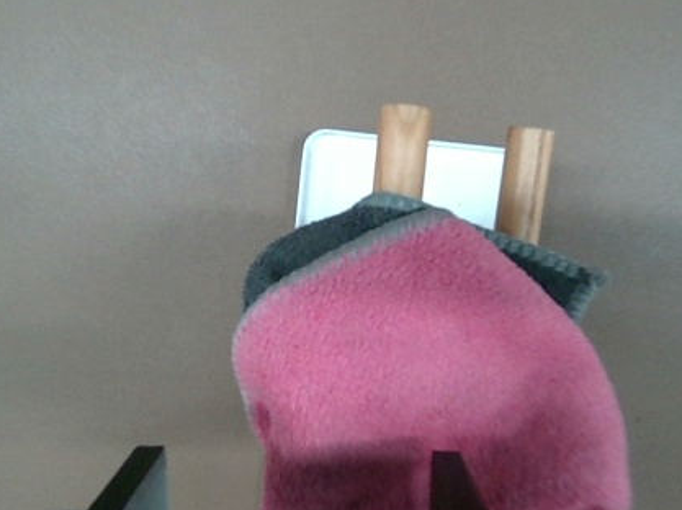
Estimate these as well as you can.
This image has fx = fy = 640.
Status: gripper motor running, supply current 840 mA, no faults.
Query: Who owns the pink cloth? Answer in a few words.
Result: Can't tell from the photo.
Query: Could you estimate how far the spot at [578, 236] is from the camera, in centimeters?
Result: 31.1
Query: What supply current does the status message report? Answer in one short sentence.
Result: The reported supply current is 840 mA.
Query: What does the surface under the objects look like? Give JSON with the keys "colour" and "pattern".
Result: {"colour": "brownish beige", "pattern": "plain"}
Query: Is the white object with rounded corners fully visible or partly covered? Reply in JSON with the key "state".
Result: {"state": "partly covered"}
